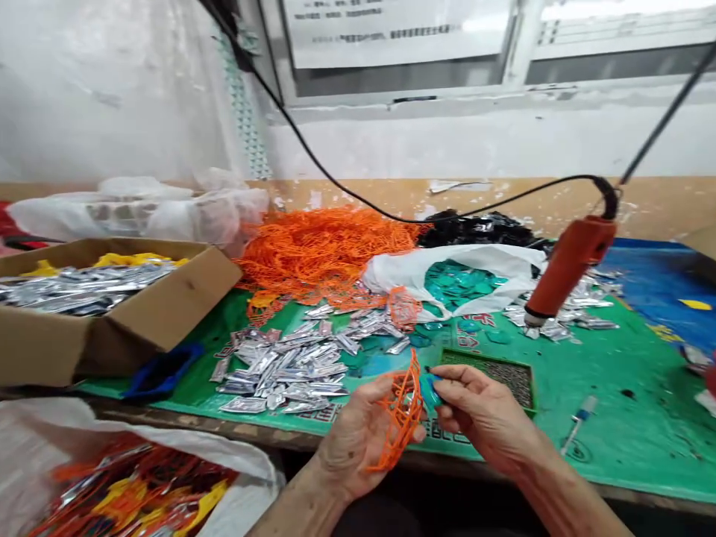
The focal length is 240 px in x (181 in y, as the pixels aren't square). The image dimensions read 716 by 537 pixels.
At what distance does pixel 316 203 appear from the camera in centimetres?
103.7

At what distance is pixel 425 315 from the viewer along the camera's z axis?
47.5 cm

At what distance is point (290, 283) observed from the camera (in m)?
0.67

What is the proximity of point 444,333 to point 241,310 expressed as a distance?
1.557 ft

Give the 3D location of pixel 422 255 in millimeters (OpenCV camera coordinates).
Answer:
(160, -44, 572)

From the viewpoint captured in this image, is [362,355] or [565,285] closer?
[565,285]

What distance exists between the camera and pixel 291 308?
59.5 centimetres

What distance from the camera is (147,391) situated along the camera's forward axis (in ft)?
1.32

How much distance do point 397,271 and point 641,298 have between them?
60.3 centimetres

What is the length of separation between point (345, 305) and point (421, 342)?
216mm

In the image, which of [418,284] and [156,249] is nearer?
[418,284]

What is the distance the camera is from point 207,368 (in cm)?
44.3

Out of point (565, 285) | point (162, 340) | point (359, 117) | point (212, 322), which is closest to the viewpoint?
point (565, 285)

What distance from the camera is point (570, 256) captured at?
10.08 inches

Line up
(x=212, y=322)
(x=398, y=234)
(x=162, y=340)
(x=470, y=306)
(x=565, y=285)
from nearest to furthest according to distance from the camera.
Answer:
(x=565, y=285) → (x=162, y=340) → (x=470, y=306) → (x=212, y=322) → (x=398, y=234)

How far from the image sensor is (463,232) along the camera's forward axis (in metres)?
0.75

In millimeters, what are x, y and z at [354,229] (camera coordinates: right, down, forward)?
(-8, -171, 789)

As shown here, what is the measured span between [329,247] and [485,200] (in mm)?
612

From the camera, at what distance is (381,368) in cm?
40.1

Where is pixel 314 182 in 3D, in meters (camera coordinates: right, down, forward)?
(-0.170, -0.457, 0.985)

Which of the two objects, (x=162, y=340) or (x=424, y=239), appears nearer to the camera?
(x=162, y=340)

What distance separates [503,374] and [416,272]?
299 millimetres

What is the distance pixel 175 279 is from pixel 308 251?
1.063 ft
